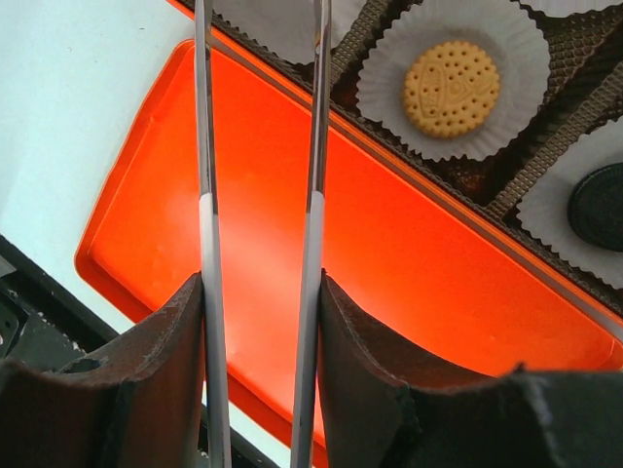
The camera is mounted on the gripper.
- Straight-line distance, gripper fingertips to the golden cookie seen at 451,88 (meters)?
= 0.152
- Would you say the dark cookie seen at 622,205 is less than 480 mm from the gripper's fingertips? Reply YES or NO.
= YES
